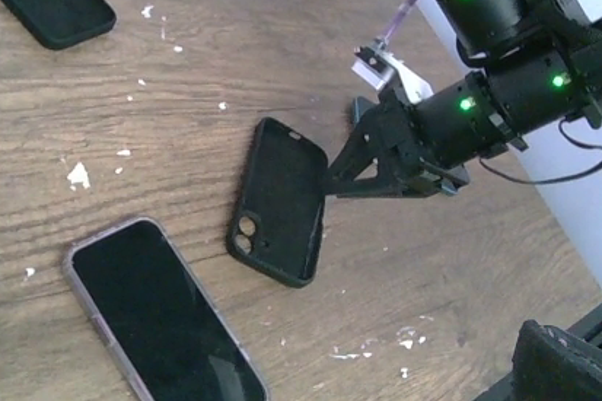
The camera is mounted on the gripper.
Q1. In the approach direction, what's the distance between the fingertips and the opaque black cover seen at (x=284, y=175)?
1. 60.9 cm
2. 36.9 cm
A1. 2. 36.9 cm

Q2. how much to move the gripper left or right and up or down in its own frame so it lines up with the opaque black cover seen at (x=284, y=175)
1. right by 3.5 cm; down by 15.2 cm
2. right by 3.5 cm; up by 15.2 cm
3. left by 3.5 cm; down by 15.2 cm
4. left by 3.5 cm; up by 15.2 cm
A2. 1. right by 3.5 cm; down by 15.2 cm

